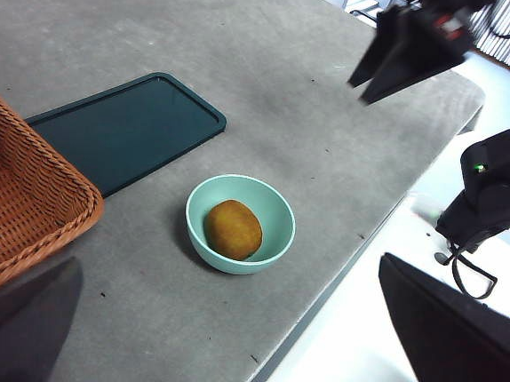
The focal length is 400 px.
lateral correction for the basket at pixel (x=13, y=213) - Left
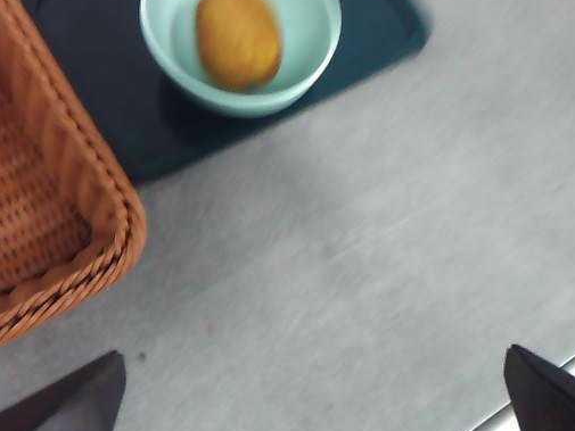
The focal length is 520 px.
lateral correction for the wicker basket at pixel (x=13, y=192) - Left
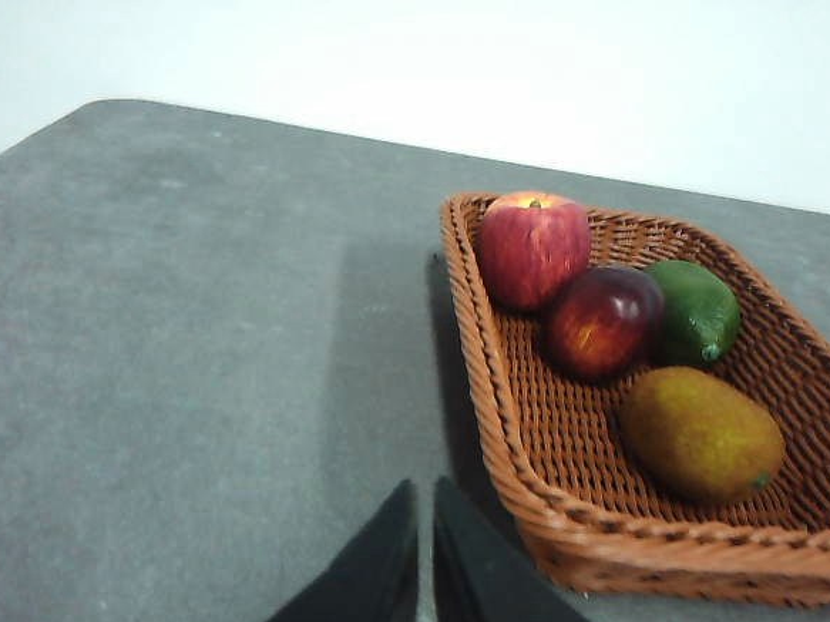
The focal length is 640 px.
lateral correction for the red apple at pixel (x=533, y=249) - Right
